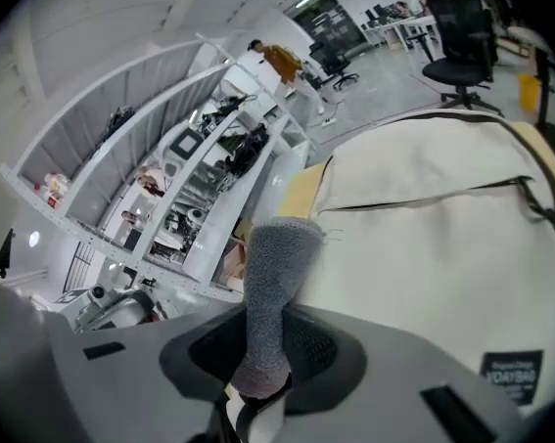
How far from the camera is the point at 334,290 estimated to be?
111 mm

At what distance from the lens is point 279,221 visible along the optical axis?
4.10 inches

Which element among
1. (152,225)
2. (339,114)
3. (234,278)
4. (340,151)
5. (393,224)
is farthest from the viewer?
(339,114)

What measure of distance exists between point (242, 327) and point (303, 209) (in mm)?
287

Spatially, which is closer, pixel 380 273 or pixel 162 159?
pixel 380 273

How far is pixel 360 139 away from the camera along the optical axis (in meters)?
0.179

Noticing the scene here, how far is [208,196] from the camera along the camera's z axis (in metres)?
1.681

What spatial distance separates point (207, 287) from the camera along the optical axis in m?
0.696

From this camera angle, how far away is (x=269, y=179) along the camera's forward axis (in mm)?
1942

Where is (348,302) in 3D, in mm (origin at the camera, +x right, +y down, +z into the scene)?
(56, 62, 99)

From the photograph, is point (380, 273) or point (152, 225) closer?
point (380, 273)

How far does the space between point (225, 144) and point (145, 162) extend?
3.352 meters

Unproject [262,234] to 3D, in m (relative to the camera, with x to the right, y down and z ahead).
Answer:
(-0.010, 0.009, 0.103)

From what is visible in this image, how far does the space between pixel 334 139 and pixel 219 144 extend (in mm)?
3183

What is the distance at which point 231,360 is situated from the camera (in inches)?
2.73

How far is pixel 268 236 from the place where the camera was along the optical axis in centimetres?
10.2

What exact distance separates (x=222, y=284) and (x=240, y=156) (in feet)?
4.009

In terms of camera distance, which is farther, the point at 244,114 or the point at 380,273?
the point at 244,114

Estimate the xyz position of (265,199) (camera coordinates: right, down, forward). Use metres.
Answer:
(-0.135, -0.252, 1.709)

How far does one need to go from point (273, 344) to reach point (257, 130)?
6.248 feet

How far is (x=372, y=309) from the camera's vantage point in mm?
87

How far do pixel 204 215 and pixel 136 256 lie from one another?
237.8 cm

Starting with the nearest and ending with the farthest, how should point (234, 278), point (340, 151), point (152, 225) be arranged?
point (340, 151), point (152, 225), point (234, 278)
